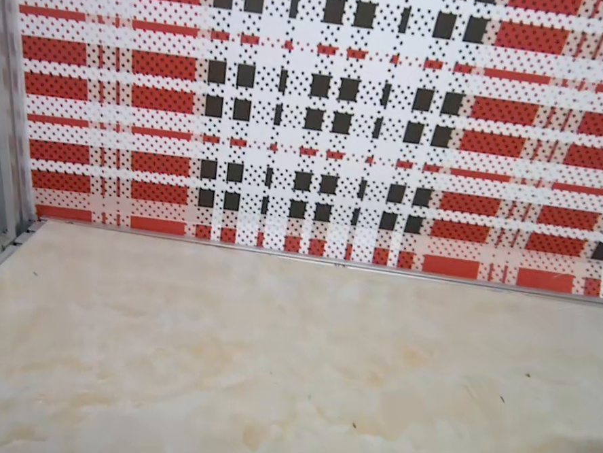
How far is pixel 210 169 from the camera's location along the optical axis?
519mm

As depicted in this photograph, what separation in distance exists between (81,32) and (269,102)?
208 millimetres

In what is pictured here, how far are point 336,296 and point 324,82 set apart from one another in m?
0.208

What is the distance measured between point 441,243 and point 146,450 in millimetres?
417

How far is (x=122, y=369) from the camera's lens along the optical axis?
313mm

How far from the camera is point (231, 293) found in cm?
42.9

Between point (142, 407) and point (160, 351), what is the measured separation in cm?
5.6

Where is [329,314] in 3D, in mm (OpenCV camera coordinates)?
(22, 76, 429)

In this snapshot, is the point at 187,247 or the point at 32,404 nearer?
the point at 32,404

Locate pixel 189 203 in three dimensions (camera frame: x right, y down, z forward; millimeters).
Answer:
(-137, -25, 533)

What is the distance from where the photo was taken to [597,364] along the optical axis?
1.423 ft

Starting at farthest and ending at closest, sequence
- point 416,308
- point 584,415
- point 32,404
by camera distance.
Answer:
1. point 416,308
2. point 584,415
3. point 32,404

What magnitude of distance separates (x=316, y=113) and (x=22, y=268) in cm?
33.4

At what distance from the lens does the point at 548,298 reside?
0.560 meters

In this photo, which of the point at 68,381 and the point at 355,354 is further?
the point at 355,354

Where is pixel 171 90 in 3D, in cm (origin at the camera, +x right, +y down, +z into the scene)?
(-14.4, -13.7, 48.1)

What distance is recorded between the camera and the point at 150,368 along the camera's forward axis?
320 millimetres

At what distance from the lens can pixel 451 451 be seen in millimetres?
312

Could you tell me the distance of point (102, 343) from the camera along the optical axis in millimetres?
332

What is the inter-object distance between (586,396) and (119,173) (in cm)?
48.4

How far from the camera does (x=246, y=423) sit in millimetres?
294

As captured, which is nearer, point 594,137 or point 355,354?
point 355,354

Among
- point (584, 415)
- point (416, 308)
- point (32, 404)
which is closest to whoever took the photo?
point (32, 404)
